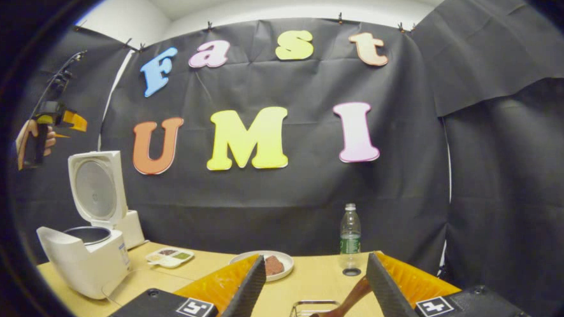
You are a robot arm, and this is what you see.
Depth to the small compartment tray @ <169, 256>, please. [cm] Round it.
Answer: 57 centimeters
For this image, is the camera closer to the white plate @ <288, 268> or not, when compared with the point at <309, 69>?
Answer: yes
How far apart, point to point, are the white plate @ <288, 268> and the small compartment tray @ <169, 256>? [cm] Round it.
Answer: 43 centimeters
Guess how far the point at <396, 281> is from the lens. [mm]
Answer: 86 millimeters
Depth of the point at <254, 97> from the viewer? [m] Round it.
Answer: 0.89 meters
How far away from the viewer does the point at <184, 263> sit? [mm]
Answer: 547 millimeters
